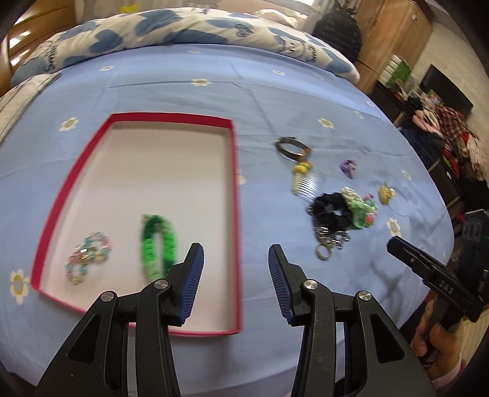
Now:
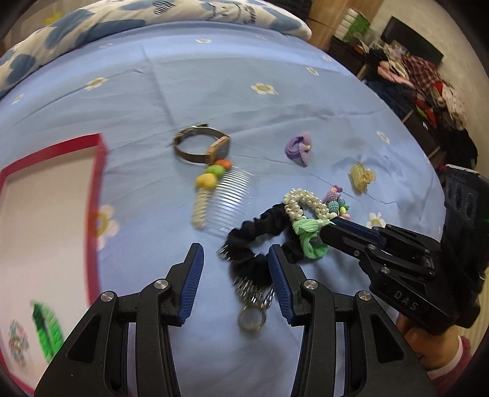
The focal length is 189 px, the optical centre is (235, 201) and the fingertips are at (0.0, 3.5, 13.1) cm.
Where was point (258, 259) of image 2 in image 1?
[331, 214]
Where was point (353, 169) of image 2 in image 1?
[380, 188]
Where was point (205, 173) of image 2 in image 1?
[299, 165]
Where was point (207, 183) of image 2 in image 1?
[302, 170]
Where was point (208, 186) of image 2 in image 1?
[303, 172]
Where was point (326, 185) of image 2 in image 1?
[363, 192]
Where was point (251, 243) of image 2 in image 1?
[326, 207]
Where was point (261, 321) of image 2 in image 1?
[328, 255]
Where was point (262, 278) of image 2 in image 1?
[332, 227]
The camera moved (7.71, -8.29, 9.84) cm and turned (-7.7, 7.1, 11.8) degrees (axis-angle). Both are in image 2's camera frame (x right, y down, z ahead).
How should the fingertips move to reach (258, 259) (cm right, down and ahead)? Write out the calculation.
Match in image 1: (331, 214)
Lens distortion: small
With the camera's turn undone = (331, 214) rotated by (7.7, -7.1, -11.8) degrees = (302, 172)
Parallax in y = 172 - 259 = -87 px
Pixels from centre = 172 - 201 = -29 px
Depth = (focal length * move down - pixels from centre * move ahead) / parallax = (189 * (-8.29) - (-29) * 9.84) / (-87) = (-1566.81 - (-285.36)) / (-87) = -1281.45 / (-87) = 14.7 cm
Right of the camera ~ 1.8 cm
Down from the camera ~ 4.7 cm
From the fingertips = (right, down, depth) - fingertips = (1.8, 4.7, 14.7) - (0.0, 3.5, 13.1) = (1.8, 1.2, 1.6) cm
Between the fingers? maybe
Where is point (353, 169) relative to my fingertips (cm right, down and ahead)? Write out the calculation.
Match in image 1: (380, 188)
Lens distortion: too large to triangulate
Depth by eye ~ 23.6 cm
Right of the camera ~ 17.2 cm
Down from the camera ~ -4.7 cm
From the fingertips = (right, down, depth) - fingertips = (17.2, -4.7, 23.6) - (0.0, 3.5, 13.1) = (17.2, -8.2, 10.5) cm
Between the fingers? no
